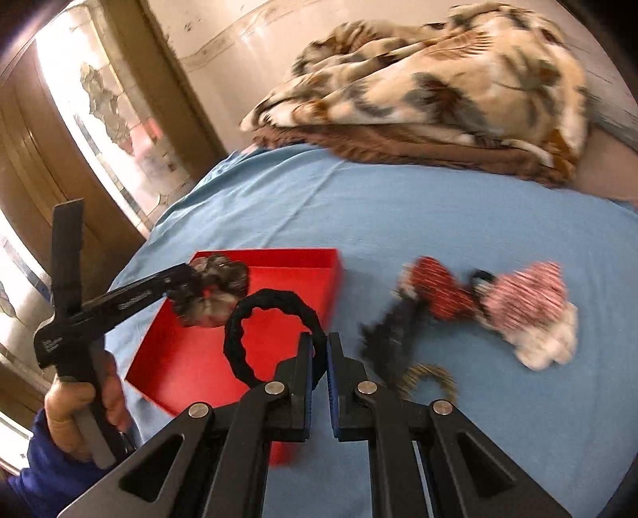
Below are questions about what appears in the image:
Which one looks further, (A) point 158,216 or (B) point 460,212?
(A) point 158,216

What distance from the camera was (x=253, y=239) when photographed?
0.403m

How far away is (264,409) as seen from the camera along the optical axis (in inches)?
2.65

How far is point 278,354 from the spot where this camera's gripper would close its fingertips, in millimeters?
134

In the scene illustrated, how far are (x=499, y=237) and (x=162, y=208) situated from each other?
46.23 inches

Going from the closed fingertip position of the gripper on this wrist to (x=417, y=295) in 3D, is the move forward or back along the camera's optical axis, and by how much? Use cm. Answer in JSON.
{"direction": "forward", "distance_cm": 7.2}

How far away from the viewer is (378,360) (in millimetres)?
188

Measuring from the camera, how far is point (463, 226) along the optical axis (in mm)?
288

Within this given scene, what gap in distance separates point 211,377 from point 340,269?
0.658 feet

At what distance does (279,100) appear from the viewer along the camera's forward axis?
0.563 m

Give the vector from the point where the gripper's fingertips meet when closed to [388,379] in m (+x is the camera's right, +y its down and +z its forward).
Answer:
(0.057, 0.046, 0.046)

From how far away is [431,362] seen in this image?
19.9cm

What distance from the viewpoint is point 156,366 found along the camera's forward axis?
0.274 metres

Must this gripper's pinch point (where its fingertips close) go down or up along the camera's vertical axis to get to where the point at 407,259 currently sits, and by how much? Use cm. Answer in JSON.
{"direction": "up", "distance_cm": 5.6}

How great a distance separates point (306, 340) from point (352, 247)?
22.9cm

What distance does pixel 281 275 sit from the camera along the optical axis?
1.050 feet

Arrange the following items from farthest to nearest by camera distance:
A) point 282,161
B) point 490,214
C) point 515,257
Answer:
point 282,161, point 490,214, point 515,257

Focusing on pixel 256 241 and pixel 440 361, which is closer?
pixel 440 361

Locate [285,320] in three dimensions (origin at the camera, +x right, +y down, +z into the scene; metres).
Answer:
(-0.034, 0.052, 0.274)

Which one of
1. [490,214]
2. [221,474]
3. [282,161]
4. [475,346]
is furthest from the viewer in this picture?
[282,161]

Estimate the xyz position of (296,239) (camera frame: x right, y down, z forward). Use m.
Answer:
(-0.028, -0.055, 0.370)

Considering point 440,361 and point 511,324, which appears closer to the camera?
point 511,324

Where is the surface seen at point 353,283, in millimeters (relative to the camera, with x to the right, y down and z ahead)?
(46, 10, 287)

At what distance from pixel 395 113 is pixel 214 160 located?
1006 millimetres

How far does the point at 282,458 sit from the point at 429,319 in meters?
0.196

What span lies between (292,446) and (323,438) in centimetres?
3.1

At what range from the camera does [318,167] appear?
0.505m
